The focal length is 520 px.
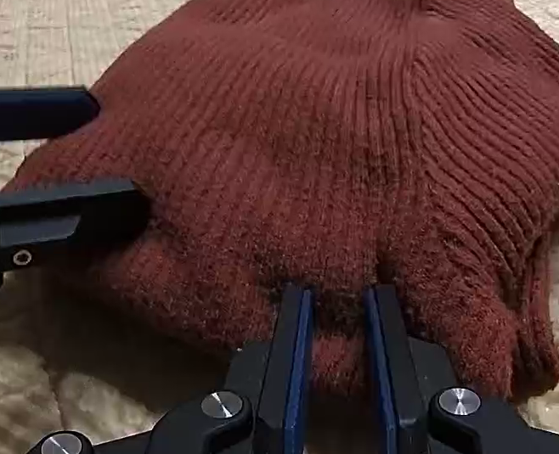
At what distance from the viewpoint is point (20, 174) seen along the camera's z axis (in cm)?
16.3

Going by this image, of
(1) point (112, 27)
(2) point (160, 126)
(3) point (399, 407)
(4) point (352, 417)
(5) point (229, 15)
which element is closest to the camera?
(3) point (399, 407)

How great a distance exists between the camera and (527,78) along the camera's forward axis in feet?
0.506

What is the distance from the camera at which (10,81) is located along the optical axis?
276 millimetres

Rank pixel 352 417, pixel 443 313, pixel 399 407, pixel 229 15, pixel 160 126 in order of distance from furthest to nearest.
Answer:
pixel 229 15, pixel 160 126, pixel 352 417, pixel 443 313, pixel 399 407

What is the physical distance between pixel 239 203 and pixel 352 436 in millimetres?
71

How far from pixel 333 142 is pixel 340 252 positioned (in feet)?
0.114

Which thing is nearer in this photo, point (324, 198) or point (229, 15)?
point (324, 198)

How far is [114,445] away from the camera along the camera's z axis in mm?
79

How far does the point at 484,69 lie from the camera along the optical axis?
0.516 feet

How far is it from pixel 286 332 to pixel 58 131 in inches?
4.45

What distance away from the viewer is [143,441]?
81mm

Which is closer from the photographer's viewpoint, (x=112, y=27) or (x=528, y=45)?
(x=528, y=45)

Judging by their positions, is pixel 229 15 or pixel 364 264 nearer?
pixel 364 264

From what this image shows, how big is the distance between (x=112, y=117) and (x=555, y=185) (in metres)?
0.140

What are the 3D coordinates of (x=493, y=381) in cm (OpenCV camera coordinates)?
(4.7, 3.6, 10.7)

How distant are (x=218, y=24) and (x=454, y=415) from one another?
0.188 metres

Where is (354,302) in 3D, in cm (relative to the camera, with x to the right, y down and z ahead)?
(1.8, 1.9, 12.6)

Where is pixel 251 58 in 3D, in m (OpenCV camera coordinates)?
(-0.011, -0.058, 0.174)

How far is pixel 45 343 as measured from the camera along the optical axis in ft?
0.541

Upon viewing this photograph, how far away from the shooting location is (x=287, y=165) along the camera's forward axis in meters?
0.148

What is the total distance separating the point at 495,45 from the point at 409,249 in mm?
95

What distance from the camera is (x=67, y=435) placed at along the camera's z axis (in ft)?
0.246
